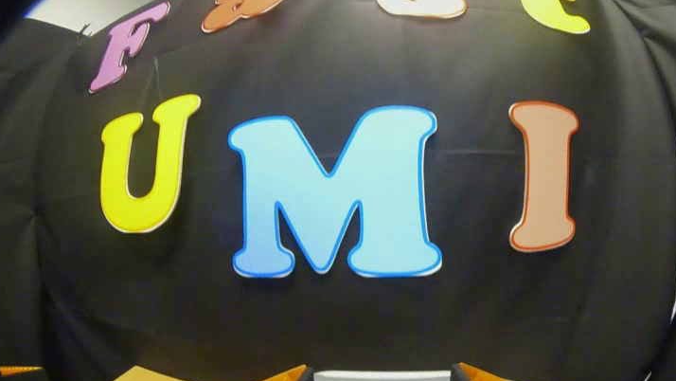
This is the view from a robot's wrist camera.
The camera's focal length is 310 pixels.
Prompt: Identify whichever of the surface at (x=233, y=300) and the surface at (x=530, y=149) lies farther from the camera. Reply in plain English.
Response: From the camera's viewpoint, the farther of the surface at (x=233, y=300) and the surface at (x=530, y=149) is the surface at (x=233, y=300).

Prompt: i need the depth for the surface at (x=457, y=212)
Reply in plain English.
Response: The distance from the camera to the surface at (x=457, y=212) comes out to 43.6cm.

Prompt: If I'm looking through this camera, how far away is the surface at (x=588, y=309)? Reply in plain English.
Response: The distance from the camera to the surface at (x=588, y=309) is 39.6cm.

Prompt: what is distance of the surface at (x=500, y=347) to the camera
Reply in plain English.
Response: The surface at (x=500, y=347) is at a depth of 42.4cm.

Prompt: Estimate how far from the lens the surface at (x=636, y=226) is. Reply in plain English.
Response: Looking through the camera, the surface at (x=636, y=226) is about 36.7cm away.

Prompt: Report the depth value at the surface at (x=285, y=200). Reply in plain English.
Response: The camera depth at the surface at (x=285, y=200) is 46.9cm.

